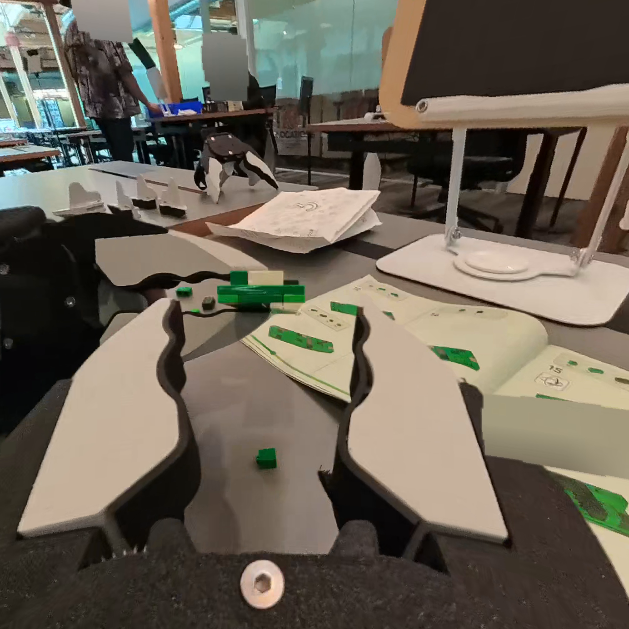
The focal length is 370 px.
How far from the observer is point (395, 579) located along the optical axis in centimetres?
5.0

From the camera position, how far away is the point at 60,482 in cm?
5.9

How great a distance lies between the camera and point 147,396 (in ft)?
0.258

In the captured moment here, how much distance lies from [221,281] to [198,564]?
411 millimetres

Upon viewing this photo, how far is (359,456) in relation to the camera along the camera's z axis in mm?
72

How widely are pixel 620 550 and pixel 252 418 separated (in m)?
0.190

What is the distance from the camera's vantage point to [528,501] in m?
0.068

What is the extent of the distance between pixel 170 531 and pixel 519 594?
5.2cm

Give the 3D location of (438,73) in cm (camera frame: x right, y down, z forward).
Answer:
(12.1, -24.4, 40.9)

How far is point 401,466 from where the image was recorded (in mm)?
71

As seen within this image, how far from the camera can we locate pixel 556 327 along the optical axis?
346 mm

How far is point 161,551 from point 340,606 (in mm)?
27

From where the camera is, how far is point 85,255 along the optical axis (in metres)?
0.182

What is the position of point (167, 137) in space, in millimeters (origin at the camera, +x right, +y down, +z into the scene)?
(-1578, -1848, 3752)

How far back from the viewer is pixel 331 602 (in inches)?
1.83

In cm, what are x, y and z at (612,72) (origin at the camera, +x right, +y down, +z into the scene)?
(22.1, -18.2, 32.3)

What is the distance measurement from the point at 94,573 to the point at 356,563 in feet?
0.119
